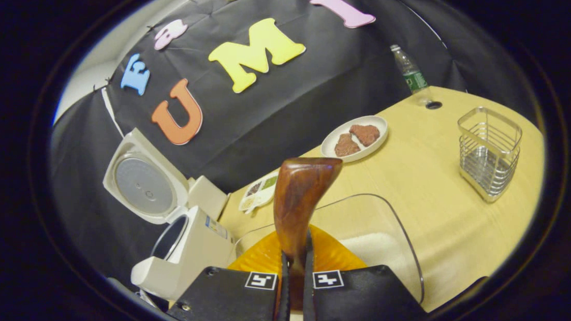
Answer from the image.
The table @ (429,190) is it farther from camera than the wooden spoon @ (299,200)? Yes
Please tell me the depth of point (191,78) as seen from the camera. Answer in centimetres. 57.8
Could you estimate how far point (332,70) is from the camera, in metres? 0.544
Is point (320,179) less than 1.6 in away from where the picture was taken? No
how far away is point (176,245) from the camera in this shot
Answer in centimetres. 21.1
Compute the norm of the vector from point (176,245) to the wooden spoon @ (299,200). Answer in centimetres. 28.7
